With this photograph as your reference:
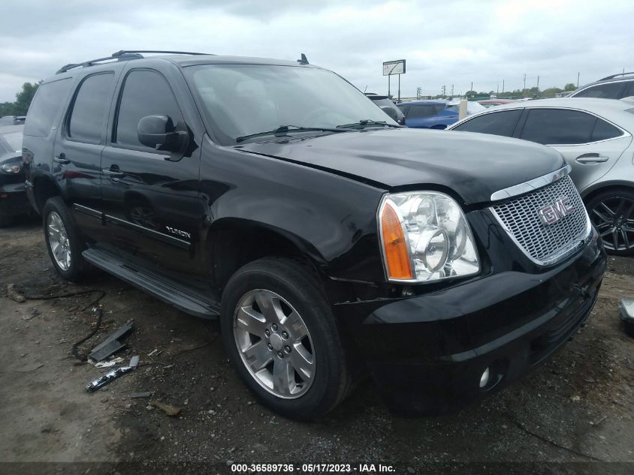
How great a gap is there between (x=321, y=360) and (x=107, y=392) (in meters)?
1.48

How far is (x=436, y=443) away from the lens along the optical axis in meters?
2.28

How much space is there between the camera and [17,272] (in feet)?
16.8

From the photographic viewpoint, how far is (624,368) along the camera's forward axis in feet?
9.21

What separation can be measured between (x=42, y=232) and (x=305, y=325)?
627 cm

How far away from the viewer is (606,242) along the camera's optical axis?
15.6 feet

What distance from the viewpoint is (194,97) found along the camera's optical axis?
111 inches

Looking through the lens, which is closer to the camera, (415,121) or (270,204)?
(270,204)

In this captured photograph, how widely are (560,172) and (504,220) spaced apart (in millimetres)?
709

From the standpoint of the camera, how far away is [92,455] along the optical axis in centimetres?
230

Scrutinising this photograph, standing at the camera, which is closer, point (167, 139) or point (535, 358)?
point (535, 358)

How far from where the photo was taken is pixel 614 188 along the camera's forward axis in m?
4.58

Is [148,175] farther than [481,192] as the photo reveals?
Yes

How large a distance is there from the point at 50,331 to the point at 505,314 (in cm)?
334

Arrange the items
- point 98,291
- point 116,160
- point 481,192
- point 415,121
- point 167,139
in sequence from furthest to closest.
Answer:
1. point 415,121
2. point 98,291
3. point 116,160
4. point 167,139
5. point 481,192

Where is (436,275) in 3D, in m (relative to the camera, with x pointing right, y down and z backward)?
(0.47, 0.15, -1.88)

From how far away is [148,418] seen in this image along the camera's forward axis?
2.55m

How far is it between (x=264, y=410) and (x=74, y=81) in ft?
11.0

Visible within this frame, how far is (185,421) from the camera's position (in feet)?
8.25

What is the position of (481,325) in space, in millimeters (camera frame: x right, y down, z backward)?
(628, 335, -1824)

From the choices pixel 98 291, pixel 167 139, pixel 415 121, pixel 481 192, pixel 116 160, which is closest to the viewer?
pixel 481 192

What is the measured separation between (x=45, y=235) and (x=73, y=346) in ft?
6.26

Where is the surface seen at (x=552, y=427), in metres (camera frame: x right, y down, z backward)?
(1.16, 0.93, -2.35)
